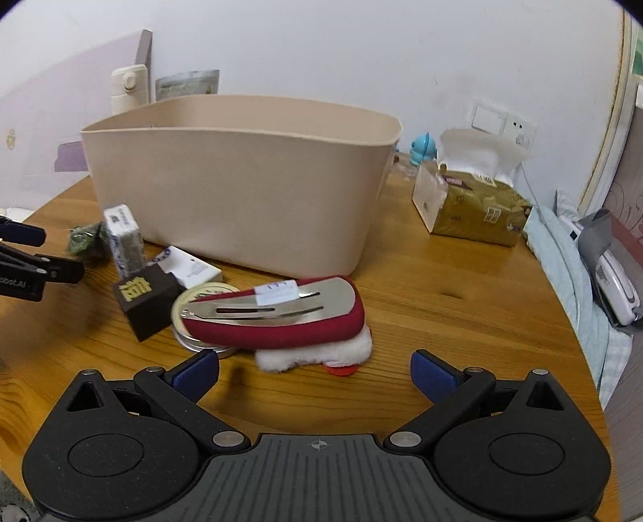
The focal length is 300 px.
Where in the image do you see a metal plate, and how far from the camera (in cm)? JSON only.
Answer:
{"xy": [277, 317], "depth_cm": 16.4}

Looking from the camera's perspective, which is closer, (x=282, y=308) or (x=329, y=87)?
(x=282, y=308)

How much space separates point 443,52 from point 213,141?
0.59m

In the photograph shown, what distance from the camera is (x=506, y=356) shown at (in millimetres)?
205

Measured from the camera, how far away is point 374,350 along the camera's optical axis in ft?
0.66

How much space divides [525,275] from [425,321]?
0.603ft

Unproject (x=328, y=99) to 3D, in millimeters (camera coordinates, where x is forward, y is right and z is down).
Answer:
(570, 25, -401)

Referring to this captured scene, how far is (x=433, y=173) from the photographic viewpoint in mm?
331

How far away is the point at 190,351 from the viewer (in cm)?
18.3

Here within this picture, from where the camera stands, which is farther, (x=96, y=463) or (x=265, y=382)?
(x=265, y=382)

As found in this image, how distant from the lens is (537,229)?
38.1 centimetres

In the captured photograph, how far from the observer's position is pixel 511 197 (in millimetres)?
310

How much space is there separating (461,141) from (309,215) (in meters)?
0.24

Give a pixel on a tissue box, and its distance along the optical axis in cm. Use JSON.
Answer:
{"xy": [470, 205], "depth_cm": 30.2}

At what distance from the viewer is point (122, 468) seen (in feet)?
0.13

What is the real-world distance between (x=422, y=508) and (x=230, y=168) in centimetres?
19.3

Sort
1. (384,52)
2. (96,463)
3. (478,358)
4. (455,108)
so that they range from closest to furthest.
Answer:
1. (96,463)
2. (478,358)
3. (384,52)
4. (455,108)

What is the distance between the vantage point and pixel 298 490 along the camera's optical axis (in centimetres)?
4.3

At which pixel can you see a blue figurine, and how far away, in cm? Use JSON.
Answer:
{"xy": [422, 149], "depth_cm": 52.0}

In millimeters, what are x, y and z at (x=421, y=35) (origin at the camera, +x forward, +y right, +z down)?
(438, 216, -513)
